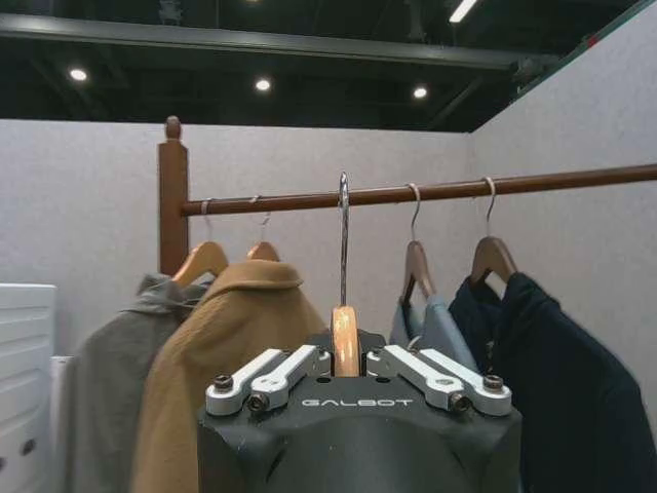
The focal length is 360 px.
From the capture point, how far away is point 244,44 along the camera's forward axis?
3.372 m

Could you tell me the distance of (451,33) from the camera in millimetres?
3910

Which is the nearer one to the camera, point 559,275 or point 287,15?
point 559,275

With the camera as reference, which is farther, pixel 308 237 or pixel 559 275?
pixel 308 237

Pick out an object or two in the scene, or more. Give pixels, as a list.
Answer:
- metal hook (342, 236)
- rail (432, 191)

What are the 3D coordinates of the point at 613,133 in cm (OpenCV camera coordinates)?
(115.4, -40.3, 142.2)

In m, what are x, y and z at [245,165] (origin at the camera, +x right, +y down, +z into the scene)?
(-0.480, -0.393, 2.083)

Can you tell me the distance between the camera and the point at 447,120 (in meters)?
5.036

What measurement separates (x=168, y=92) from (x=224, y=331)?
4.626 meters

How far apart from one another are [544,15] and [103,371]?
4.776 metres

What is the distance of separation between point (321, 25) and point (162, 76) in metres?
1.959

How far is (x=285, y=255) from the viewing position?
6.818 feet

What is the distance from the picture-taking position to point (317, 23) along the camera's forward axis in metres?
3.799

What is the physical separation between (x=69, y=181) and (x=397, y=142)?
1.883 m

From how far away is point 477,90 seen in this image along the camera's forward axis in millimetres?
4447

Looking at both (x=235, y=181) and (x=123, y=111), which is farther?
(x=123, y=111)

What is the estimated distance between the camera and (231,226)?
78.54 inches

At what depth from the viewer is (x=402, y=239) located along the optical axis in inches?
86.52
